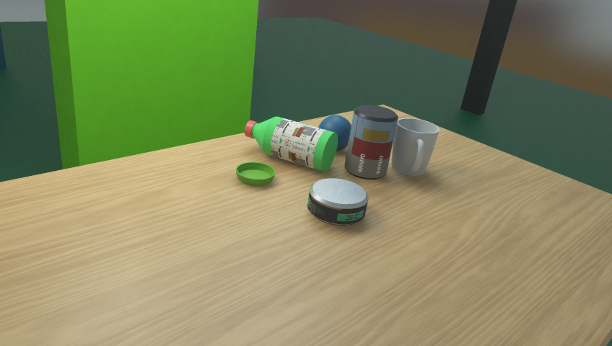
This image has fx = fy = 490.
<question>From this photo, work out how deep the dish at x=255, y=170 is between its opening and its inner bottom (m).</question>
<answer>0.011</answer>
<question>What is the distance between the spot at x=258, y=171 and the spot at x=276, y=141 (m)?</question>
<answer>0.062</answer>
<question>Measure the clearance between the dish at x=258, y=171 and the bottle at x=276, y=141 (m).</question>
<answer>0.042</answer>
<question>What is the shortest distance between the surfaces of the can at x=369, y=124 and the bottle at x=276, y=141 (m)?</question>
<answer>0.018</answer>
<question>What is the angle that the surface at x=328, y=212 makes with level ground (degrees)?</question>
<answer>90</answer>
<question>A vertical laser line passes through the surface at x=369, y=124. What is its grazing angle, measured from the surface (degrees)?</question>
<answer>0</answer>
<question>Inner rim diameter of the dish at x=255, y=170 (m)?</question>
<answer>0.058</answer>
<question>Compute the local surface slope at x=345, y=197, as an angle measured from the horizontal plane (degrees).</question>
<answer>0</answer>
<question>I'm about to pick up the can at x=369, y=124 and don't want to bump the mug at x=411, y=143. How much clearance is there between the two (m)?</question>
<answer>0.015</answer>
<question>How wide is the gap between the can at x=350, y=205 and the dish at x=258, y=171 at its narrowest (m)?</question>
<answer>0.073</answer>
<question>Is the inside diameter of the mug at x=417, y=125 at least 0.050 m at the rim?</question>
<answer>Yes.</answer>
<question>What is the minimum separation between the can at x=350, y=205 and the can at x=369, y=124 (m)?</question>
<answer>0.084</answer>
